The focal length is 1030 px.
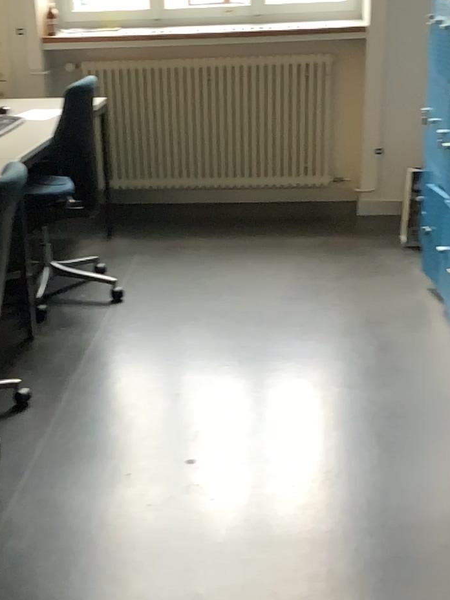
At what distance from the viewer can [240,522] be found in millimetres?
2782

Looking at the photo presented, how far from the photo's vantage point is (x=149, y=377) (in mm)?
3725

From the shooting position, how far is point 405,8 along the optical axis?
503 cm

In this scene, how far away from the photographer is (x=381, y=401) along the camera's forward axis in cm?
350

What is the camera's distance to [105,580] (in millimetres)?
2523

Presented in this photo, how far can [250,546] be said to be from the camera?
8.76 ft

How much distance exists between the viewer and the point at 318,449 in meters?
3.18

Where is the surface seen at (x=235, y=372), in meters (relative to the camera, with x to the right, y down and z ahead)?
(0.04, 0.26, 3.75)

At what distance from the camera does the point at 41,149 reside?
466cm

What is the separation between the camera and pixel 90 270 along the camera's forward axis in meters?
4.78

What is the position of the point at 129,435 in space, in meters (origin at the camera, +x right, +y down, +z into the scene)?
(-0.31, 0.43, 3.29)
